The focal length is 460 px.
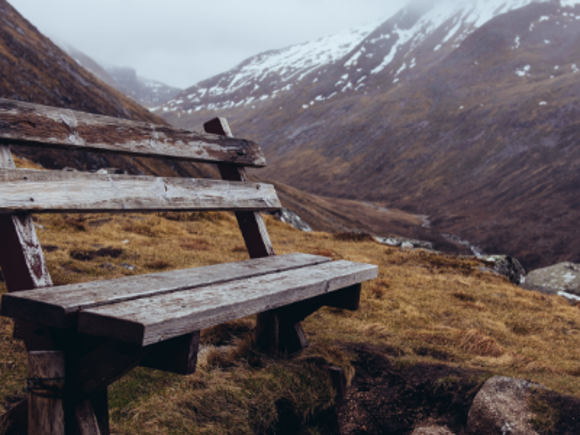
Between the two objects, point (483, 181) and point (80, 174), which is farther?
point (483, 181)

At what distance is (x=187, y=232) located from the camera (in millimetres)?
14996

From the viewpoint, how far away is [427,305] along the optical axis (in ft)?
31.3

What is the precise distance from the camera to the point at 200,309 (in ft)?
8.04

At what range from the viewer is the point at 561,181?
66.2 meters

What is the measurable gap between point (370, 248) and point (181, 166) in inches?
1245

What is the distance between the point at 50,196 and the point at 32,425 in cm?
126

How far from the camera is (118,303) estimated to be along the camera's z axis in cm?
251

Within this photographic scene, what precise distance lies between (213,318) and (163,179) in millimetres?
1375

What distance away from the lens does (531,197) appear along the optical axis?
6590cm

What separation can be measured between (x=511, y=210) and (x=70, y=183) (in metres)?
69.2

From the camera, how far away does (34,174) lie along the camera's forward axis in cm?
280

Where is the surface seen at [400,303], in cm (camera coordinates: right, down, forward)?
(222, 172, 907)

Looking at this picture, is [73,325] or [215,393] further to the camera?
[215,393]

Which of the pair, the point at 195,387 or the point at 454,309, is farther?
the point at 454,309

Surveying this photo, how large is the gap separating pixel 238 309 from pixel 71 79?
5313cm

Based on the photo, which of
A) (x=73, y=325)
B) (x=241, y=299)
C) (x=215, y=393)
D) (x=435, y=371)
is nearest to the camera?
(x=73, y=325)

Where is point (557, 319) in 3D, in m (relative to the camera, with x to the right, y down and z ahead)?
(6.10, 2.33, 10.05)

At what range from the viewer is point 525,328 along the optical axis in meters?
8.76

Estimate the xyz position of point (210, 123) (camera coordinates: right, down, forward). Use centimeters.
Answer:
(-80, -96, 482)

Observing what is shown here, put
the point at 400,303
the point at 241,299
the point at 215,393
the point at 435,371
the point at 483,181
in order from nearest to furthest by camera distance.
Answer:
the point at 241,299
the point at 215,393
the point at 435,371
the point at 400,303
the point at 483,181

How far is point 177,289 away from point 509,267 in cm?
2005

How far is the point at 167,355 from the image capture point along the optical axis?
2506 mm
